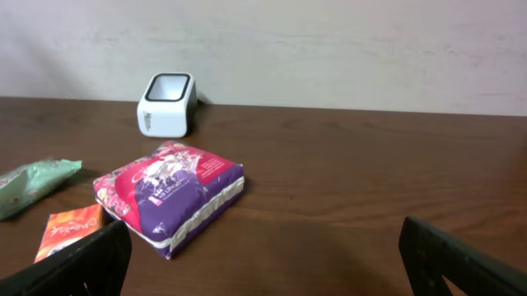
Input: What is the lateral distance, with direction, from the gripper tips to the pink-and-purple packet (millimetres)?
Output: 96 mm left.
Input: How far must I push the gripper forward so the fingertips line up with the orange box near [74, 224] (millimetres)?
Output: About 141 mm.
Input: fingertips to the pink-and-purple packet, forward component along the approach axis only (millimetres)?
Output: About 153 mm.
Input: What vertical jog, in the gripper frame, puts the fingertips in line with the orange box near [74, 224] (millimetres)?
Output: 114 mm down.
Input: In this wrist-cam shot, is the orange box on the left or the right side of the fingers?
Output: Left.
